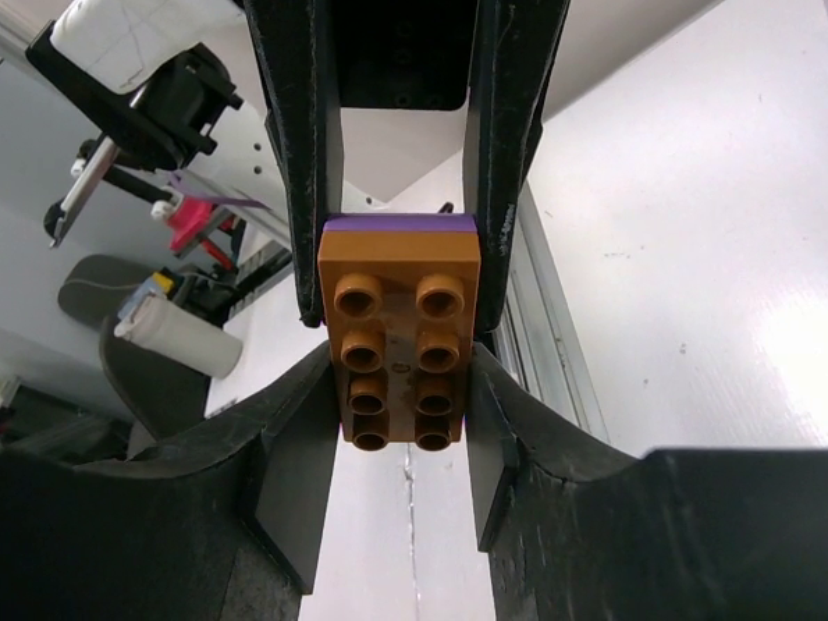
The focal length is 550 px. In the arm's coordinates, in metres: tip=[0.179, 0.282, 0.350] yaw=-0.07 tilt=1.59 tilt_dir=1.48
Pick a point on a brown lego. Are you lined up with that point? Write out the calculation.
Brown lego: at (398, 279)
Going straight down, the gripper lands at: (742, 588)
Error right in the image ≈ 0.028 m, ignoring height (the point only appears left of the landing spot because of the viewpoint)
Error up in the image ≈ -0.013 m, ignoring height (the point only appears above the landing spot because of the viewpoint)
Image right, in the arm's axes = (cos(yaw), sin(yaw)) = (cos(-0.07), sin(-0.07)) = (0.998, -0.070)
Image up, in the arm's axes = (-sin(yaw), cos(yaw)) = (0.070, 0.998)
Move = error right · image right + error up · image up = 0.028 · (0.998, -0.070) + (-0.013) · (0.070, 0.998) = (0.027, -0.015) m
New position = tip + move = (0.179, 0.282) + (0.027, -0.015) = (0.206, 0.267) m
Length of the move = √(0.027² + (-0.015)²) = 0.031 m
Lined up (within 0.02 m)? 0.031 ≥ 0.02, so no
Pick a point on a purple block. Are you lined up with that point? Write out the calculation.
Purple block: at (434, 223)
Going straight down, the gripper lands at: (742, 588)
Error right in the image ≈ 0.036 m, ignoring height (the point only appears left of the landing spot because of the viewpoint)
Error up in the image ≈ 0.001 m
Image right, in the arm's axes = (cos(yaw), sin(yaw)) = (cos(-0.07), sin(-0.07)) = (0.998, -0.070)
Image up, in the arm's axes = (-sin(yaw), cos(yaw)) = (0.070, 0.998)
Move = error right · image right + error up · image up = 0.036 · (0.998, -0.070) + 0.001 · (0.070, 0.998) = (0.036, -0.002) m
New position = tip + move = (0.179, 0.282) + (0.036, -0.002) = (0.215, 0.280) m
Length of the move = √(0.036² + (-0.002)²) = 0.036 m
Lined up (within 0.02 m)? 0.036 ≥ 0.02, so no
